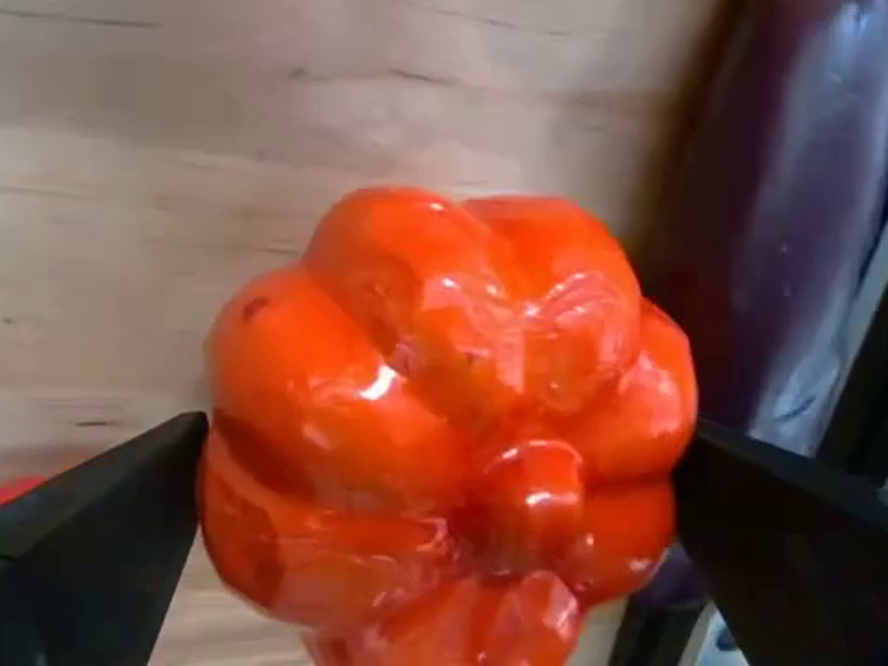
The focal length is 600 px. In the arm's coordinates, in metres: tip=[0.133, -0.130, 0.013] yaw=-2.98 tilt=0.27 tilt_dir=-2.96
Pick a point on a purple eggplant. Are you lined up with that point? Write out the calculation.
Purple eggplant: at (816, 221)
Where the gripper would land: (442, 436)
Error right in the picture ~ 0.073 m
Error up in the picture ~ 0.037 m
Picture right, in the arm's axes = (cos(yaw), sin(yaw)) = (cos(-2.98), sin(-2.98)) = (-0.987, -0.161)
Picture up, in the arm's axes = (-sin(yaw), cos(yaw)) = (0.161, -0.987)
Move = error right * picture right + error up * picture up = 0.073 * (-0.987, -0.161) + 0.037 * (0.161, -0.987) = (-0.066, -0.048) m
Goal = tip + move = (0.133, -0.130) + (-0.066, -0.048) = (0.067, -0.178) m
Length of the move = sqrt((-0.066)**2 + (-0.048)**2) = 0.082 m
Lined up (within 0.02 m)? 0.082 >= 0.02, so no
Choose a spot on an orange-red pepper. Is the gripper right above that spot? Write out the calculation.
Orange-red pepper: at (448, 426)
Where the gripper would land: (442, 436)
Error right in the picture ~ -0.010 m
Error up in the picture ~ 0.019 m
Picture right, in the arm's axes = (cos(yaw), sin(yaw)) = (cos(-2.98), sin(-2.98)) = (-0.987, -0.161)
Picture up, in the arm's axes = (-sin(yaw), cos(yaw)) = (0.161, -0.987)
Move = error right * picture right + error up * picture up = -0.010 * (-0.987, -0.161) + 0.019 * (0.161, -0.987) = (0.013, -0.017) m
Goal = tip + move = (0.133, -0.130) + (0.013, -0.017) = (0.146, -0.147) m
Length of the move = sqrt(0.013**2 + (-0.017)**2) = 0.021 m
Lined up (within 0.02 m)? 0.021 >= 0.02, so no
